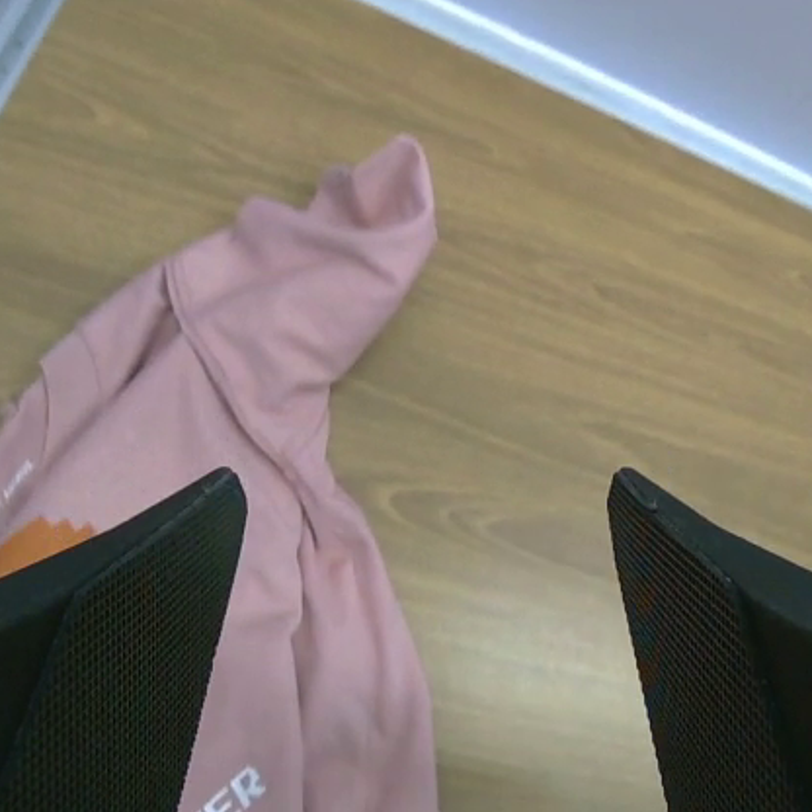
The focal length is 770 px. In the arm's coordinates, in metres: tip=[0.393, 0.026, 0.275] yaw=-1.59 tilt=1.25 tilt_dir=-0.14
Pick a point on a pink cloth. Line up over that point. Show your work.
Pink cloth: at (207, 362)
Where the gripper would land: (265, 599)
Gap right in the image ≈ -0.039 m
Gap up in the image ≈ 0.112 m
Image right, in the arm's axes = (cos(yaw), sin(yaw)) = (cos(-1.59), sin(-1.59)) = (-0.019, -1.000)
Image up, in the arm's axes = (-sin(yaw), cos(yaw)) = (1.000, -0.019)
Move = gap right × image right + gap up × image up = -0.039 × (-0.019, -1.000) + 0.112 × (1.000, -0.019) = (0.113, 0.037) m
Goal = tip + move = (0.393, 0.026) + (0.113, 0.037) = (0.506, 0.063) m
Distance to move = √(0.113² + 0.037²) = 0.119 m
Already lined up (within 0.02 m)? 0.119 ≥ 0.02, so no
